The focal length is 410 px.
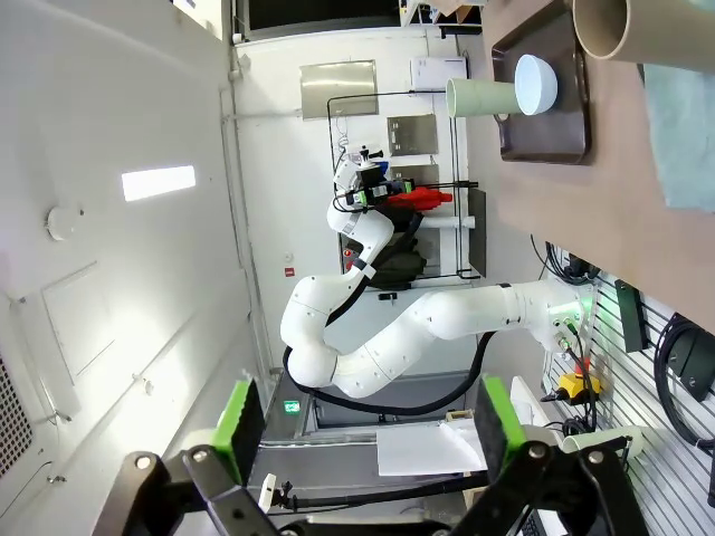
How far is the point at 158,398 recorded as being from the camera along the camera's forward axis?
7.232 ft

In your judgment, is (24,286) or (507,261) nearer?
(24,286)

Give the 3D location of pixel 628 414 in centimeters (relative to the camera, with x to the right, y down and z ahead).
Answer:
(55.2, 28.8, 68.3)

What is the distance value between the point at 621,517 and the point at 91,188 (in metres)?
2.23

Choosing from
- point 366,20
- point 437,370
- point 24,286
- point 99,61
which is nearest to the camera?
point 24,286

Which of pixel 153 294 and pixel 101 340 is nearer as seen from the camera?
pixel 101 340

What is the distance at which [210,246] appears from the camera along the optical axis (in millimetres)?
3384

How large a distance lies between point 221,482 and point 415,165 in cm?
436.4

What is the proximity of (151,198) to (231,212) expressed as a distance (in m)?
1.65

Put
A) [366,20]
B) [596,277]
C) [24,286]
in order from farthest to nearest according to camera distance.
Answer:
[366,20] > [24,286] > [596,277]

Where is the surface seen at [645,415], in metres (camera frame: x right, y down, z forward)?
(0.549, 0.272, 0.622)

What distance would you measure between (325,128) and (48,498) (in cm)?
402.6

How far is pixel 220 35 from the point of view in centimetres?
356.7

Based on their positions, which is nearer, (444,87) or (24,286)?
(24,286)

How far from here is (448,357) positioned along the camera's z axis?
4.60 metres

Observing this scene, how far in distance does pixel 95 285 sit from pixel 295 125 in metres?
3.01

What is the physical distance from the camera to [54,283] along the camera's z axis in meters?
1.39

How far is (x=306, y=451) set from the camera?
346.8cm

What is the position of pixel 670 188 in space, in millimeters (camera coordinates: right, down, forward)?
(354, -102, 364)

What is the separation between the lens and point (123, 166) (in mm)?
2012

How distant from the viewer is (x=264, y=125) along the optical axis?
13.582 feet

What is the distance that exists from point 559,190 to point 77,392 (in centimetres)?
194.9

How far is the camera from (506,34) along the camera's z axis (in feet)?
2.56
